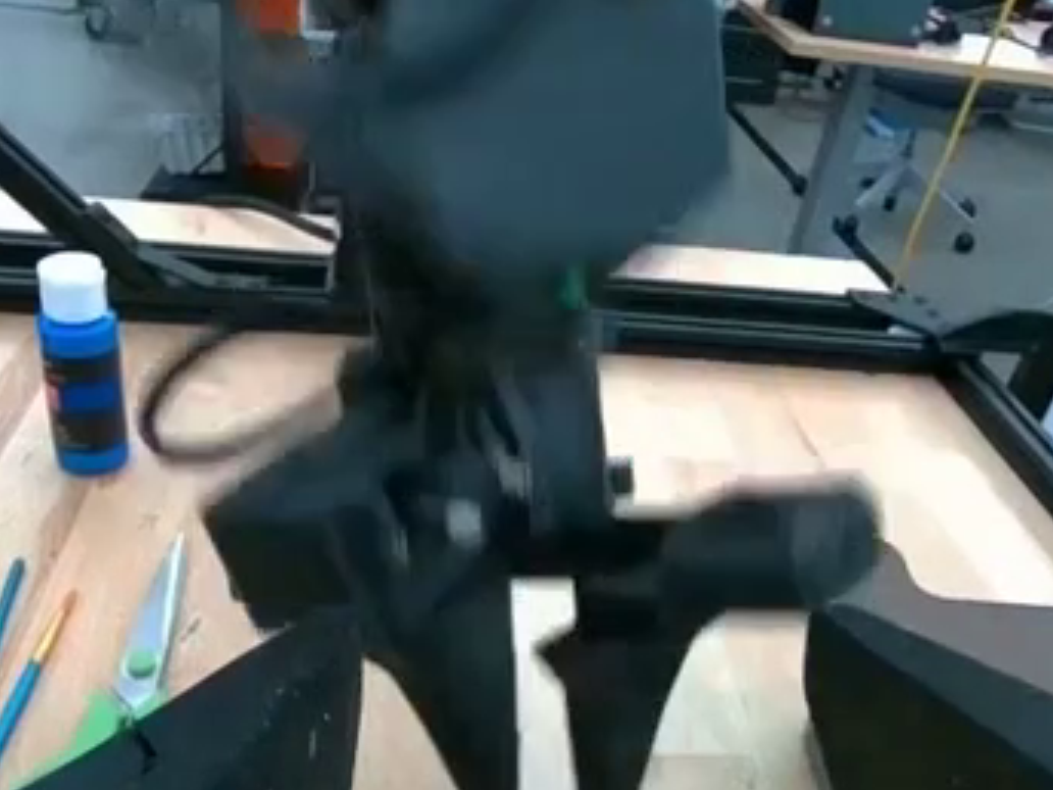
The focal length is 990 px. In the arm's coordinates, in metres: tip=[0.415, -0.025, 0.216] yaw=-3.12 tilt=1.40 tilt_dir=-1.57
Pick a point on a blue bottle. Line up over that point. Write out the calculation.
Blue bottle: pixel (74, 316)
Going straight down, the gripper lands: below the picture
Offset right in the picture ~ -0.175 m
Offset up in the picture ~ 0.308 m
Picture right, in the arm's axes = (cos(yaw), sin(yaw)) = (cos(-3.12), sin(-3.12)) = (-1.000, -0.022)
Picture up, in the arm's axes = (-sin(yaw), cos(yaw)) = (0.022, -1.000)
Move = offset right * picture right + offset up * picture up = -0.175 * (-1.000, -0.022) + 0.308 * (0.022, -1.000) = (0.182, -0.304) m
New position = tip + move = (0.415, -0.025) + (0.182, -0.304) = (0.597, -0.329) m
Distance to move = sqrt(0.182**2 + (-0.304)**2) = 0.354 m
Lined up before the move (within 0.02 m)? 0.354 >= 0.02, so no
